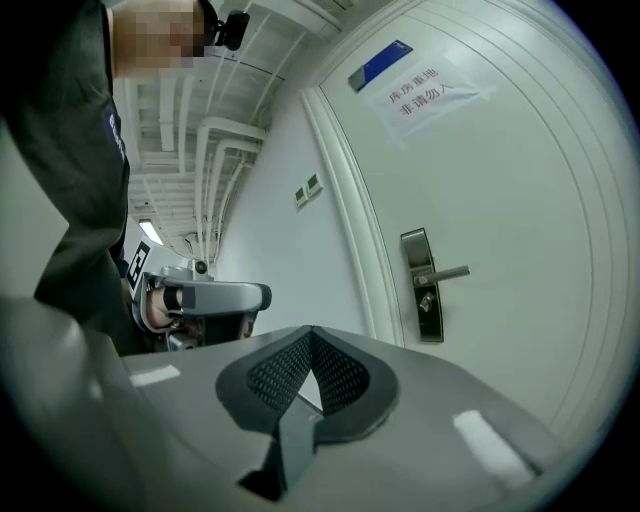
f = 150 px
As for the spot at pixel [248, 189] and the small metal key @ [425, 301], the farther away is the spot at pixel [248, 189].
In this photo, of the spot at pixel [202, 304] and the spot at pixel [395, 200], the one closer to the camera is the spot at pixel [202, 304].
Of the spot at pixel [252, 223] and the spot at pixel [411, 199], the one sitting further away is the spot at pixel [252, 223].
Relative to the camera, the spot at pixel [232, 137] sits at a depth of 0.971 m.
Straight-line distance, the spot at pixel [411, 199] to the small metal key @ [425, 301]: 0.293 m.
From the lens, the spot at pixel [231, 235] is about 2.056 m away.
